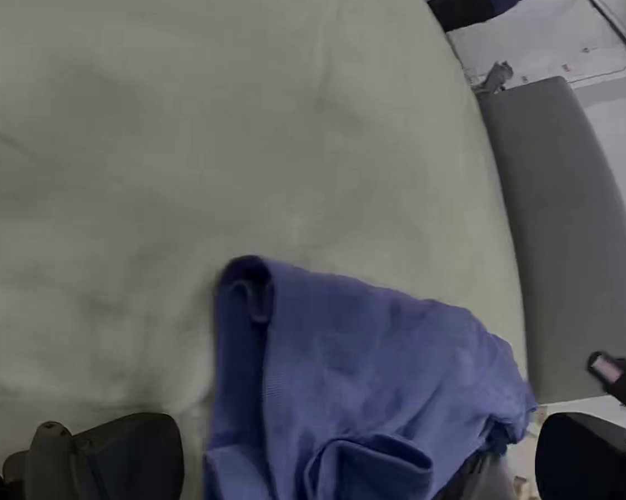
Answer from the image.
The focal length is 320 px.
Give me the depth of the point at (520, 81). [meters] 6.122 m.
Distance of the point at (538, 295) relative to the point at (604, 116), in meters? They're about 8.080 m apart.
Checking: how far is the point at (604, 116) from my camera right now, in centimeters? The camera is 493.6 cm from the point at (604, 116).
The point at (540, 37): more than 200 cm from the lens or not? Yes
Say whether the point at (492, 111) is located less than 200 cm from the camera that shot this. Yes
